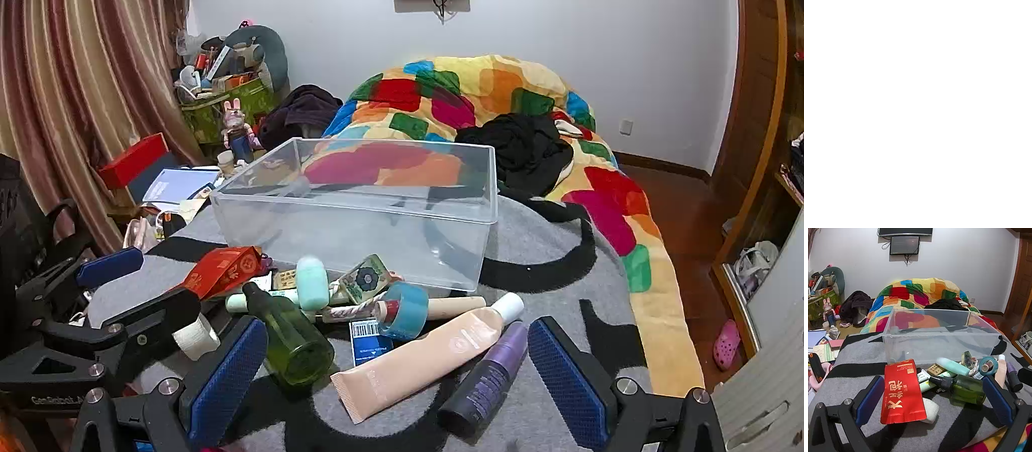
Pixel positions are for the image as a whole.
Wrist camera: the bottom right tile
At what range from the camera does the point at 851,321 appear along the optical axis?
2.967ft

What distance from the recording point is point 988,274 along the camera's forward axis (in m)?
1.624

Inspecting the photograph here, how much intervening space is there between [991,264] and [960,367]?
2.237 metres

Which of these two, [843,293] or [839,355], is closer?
[839,355]

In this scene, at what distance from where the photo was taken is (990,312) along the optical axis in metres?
2.133

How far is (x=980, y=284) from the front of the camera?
1.771m

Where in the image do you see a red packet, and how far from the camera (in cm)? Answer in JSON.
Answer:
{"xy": [903, 392], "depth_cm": 14.5}

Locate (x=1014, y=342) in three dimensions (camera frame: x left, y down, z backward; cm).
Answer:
(-127.9, 2.5, -124.8)

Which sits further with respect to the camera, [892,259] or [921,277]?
[921,277]

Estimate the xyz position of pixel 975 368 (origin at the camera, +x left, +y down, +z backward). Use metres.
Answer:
(-0.108, 0.057, -0.211)

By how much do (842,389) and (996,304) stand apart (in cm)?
270.0

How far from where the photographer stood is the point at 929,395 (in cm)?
18.3

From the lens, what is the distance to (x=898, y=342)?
210 mm

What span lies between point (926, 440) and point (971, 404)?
0.094m

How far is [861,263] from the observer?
4.329 feet

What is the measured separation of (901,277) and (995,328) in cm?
147.4

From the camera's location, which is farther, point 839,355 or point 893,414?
point 839,355

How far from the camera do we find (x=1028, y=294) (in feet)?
4.292

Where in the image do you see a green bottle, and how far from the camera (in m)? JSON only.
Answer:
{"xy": [967, 390], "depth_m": 0.149}
